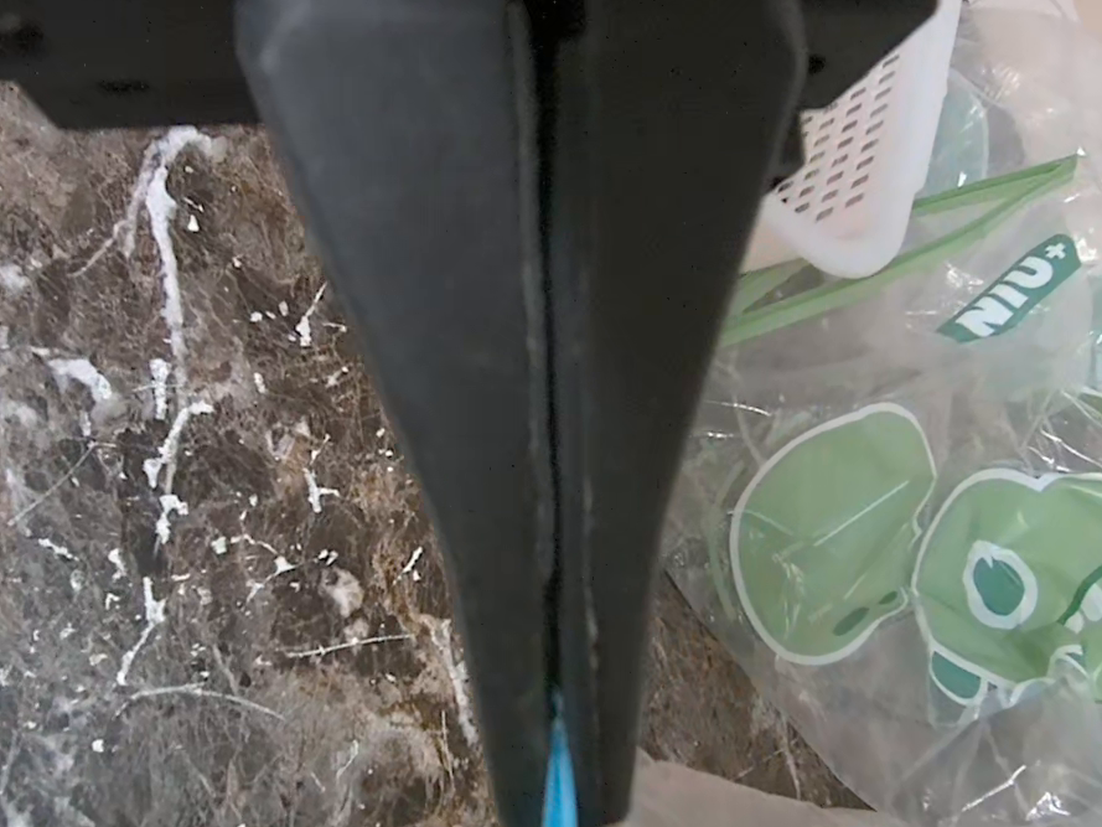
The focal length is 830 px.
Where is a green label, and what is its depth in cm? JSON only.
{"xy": [997, 311], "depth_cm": 35.3}
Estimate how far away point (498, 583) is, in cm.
7.6
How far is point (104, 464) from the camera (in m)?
0.269
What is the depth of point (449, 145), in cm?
6.4
